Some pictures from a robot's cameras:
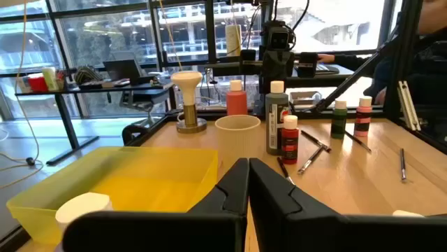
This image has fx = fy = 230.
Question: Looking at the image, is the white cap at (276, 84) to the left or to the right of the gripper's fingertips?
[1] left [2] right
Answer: 2

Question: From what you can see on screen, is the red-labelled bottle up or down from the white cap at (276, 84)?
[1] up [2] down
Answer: 2

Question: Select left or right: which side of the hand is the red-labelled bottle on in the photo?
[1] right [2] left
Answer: 1

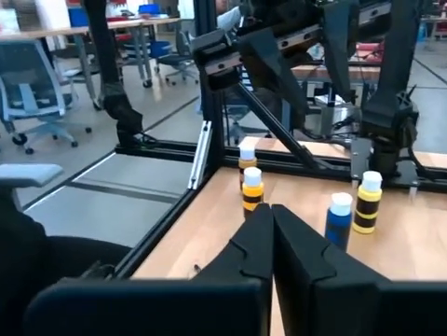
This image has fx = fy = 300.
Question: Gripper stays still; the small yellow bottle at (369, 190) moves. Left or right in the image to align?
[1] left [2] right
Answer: 1

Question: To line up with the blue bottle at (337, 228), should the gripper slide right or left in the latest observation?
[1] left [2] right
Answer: 2

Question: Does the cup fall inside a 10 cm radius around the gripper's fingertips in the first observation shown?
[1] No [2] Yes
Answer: 1

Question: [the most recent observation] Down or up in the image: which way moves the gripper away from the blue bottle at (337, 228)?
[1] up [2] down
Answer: 1

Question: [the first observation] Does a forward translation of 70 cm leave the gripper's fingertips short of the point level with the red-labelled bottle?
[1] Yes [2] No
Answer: 2

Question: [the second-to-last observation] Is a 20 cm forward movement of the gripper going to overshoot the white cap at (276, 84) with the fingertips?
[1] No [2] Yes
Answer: 1

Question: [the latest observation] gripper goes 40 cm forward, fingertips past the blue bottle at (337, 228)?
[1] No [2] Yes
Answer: 2

